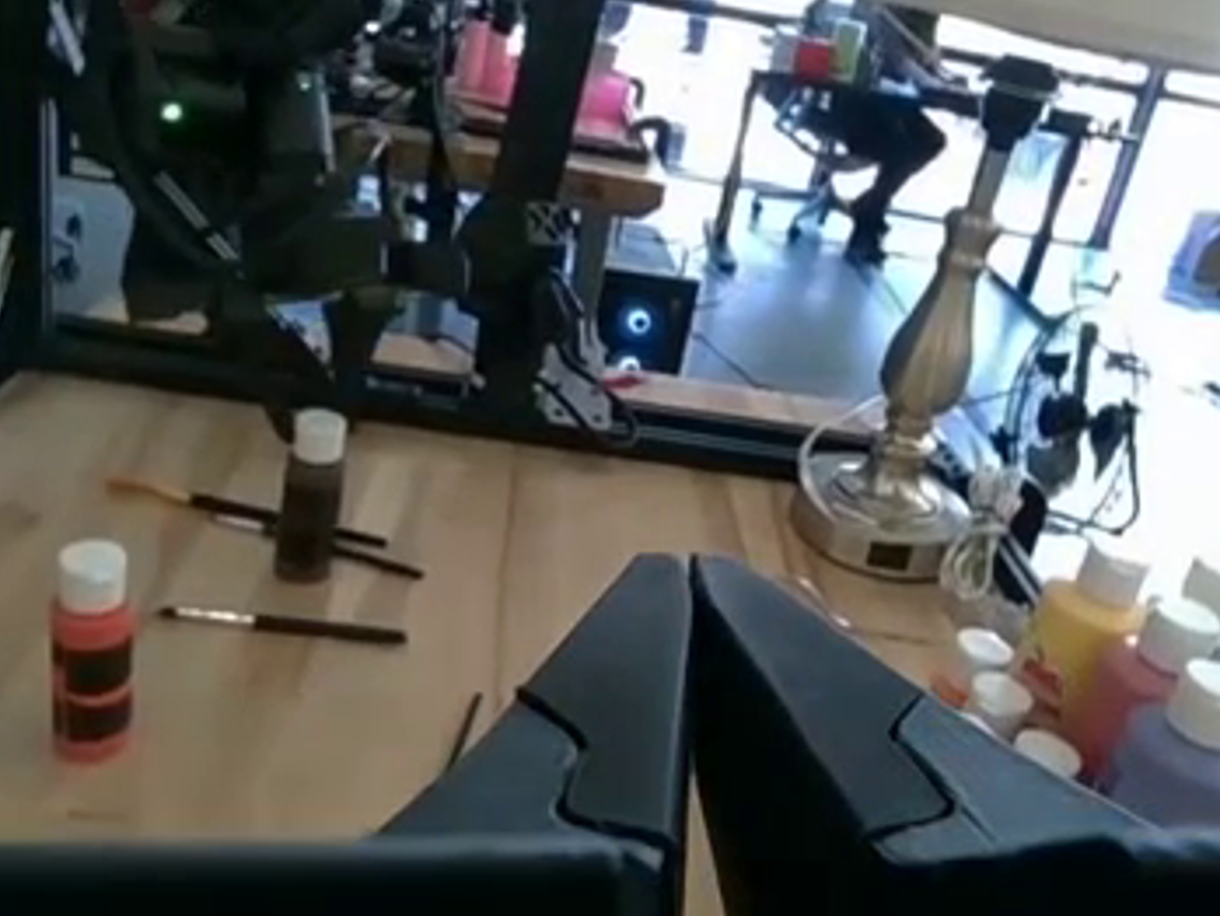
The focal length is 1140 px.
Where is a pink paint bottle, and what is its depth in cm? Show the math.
Location: (1137, 673)
Edges: (1074, 743), (1203, 605)
Size in the image = sqrt((1203 - 1074)^2 + (743 - 605)^2) = 189 px
Real size ≈ 7.8 cm
Depth = focal length * real size / size in the image = 1140 * 7.8 / 189 = 47.0 cm
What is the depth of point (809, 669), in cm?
8.0
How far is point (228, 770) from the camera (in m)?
0.512
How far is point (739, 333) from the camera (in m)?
3.579
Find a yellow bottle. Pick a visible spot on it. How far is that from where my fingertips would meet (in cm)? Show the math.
Where the fingertips would meet: pixel (708, 613), depth ≈ 10.9 cm
Yellow bottle: pixel (1088, 613), depth ≈ 50.1 cm
Ahead = object depth - fingertip depth = 50.1 - 10.9 = 39.2 cm
Right of the fingertips ≈ 20.7 cm
Down from the fingertips ≈ 6.7 cm
Total distance = sqrt(ahead^2 + right^2 + down^2) = sqrt(39.2^2 + 20.7^2 + 6.7^2) = 44.8 cm
